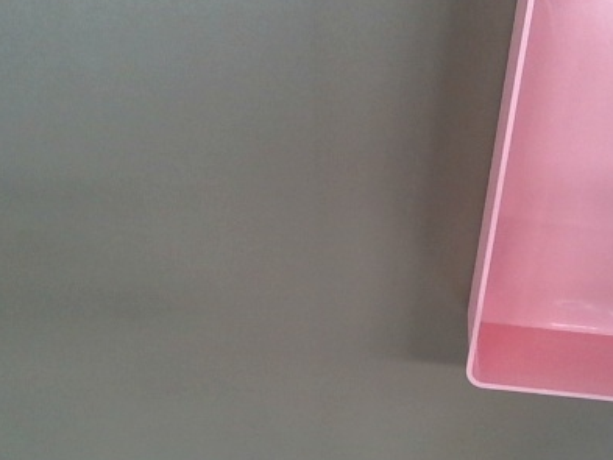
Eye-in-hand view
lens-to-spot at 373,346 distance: 564 mm
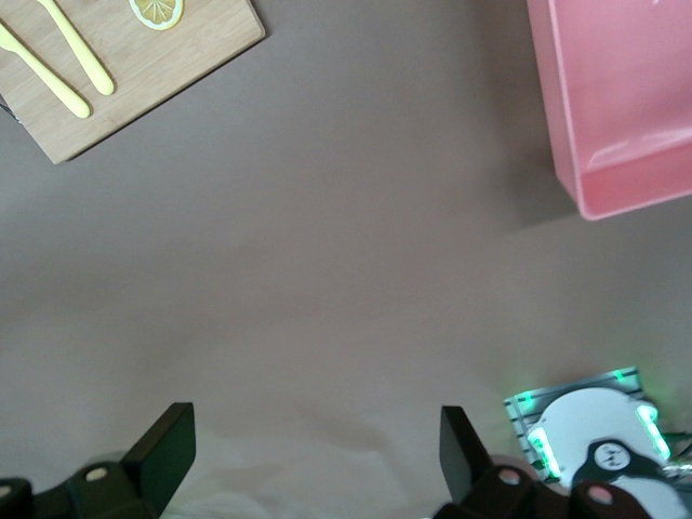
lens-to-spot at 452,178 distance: 512 mm
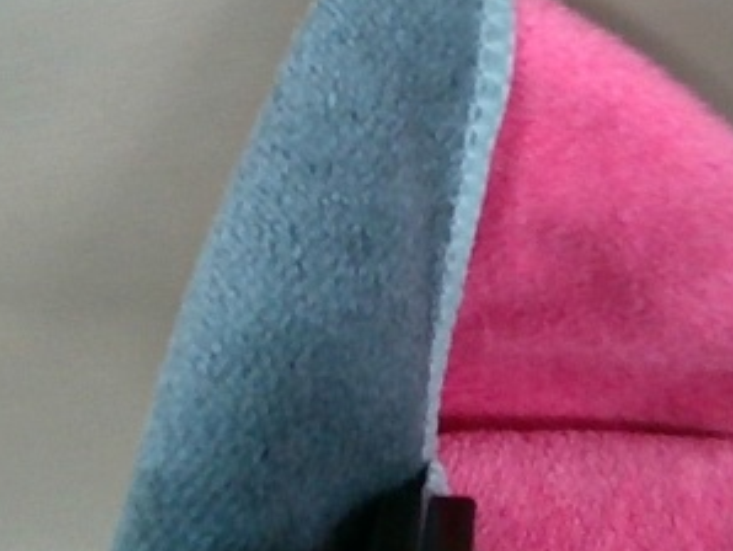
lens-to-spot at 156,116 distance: 176 mm
